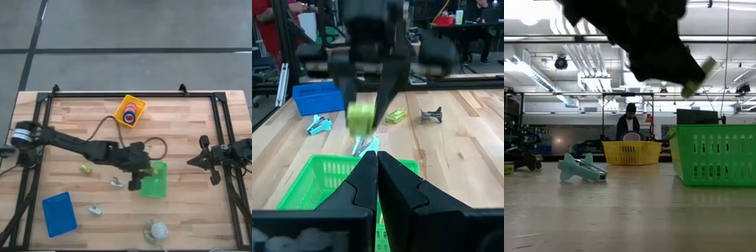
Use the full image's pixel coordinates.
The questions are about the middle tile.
What is the direct line distance between the dark remover @ (x=432, y=114) and the point at (x=320, y=69)? Reply in plain English. Roughly 322 mm.
How far does the point at (x=318, y=233) lie from the point of view of this shot? Reply in plain English. It's roughly 33 mm from the lens.
I want to know how far the point at (x=305, y=171) is from the camera. Reply in plain English. About 306 mm.
Guess how far the dark remover @ (x=432, y=114) is from the lens. Reply in plain English. About 547 mm.
Tell me the distance between the point at (x=305, y=171) and the point at (x=442, y=96). Reply in plain English. Roughly 506 mm in a straight line.
Could you estimate how far the point at (x=367, y=101) is from the camera? Reply in plain English. The point at (x=367, y=101) sits about 702 mm away.
how far between the point at (x=367, y=101) and the point at (x=354, y=81)
Reply in plain English. It's about 439 mm.
Which is closer: the point at (x=354, y=81), the point at (x=320, y=69)? Reply in plain English. Looks like the point at (x=354, y=81).
